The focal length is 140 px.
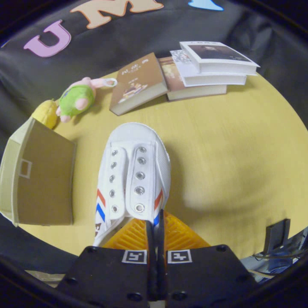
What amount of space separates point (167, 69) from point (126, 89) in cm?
15.6

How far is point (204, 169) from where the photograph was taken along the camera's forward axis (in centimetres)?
26.9

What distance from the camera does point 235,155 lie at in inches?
10.26

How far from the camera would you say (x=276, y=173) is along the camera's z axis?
0.213 meters

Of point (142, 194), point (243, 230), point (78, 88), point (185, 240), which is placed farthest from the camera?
point (78, 88)

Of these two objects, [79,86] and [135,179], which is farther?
[79,86]

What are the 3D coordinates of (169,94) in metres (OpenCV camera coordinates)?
(0.040, -0.176, 0.329)

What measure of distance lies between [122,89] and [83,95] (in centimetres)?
12.9

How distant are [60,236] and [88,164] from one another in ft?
0.987

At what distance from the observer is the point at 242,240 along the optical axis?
18.4 cm

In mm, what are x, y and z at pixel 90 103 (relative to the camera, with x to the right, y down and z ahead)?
(-210, -196, 408)

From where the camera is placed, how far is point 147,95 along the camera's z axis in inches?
12.63

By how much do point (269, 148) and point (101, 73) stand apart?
0.866 meters

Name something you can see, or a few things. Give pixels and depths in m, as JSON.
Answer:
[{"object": "brown book", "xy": [137, 83], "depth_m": 0.337}, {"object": "yellow wooden table", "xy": [243, 162], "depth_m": 0.248}, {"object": "white canvas shoe", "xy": [132, 171], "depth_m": 0.137}, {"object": "brown cardboard storage box", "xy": [41, 179], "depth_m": 0.236}]

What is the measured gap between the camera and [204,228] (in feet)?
0.721

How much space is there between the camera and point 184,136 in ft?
1.015

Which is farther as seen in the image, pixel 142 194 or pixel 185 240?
pixel 142 194

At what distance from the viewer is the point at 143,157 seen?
0.147 m
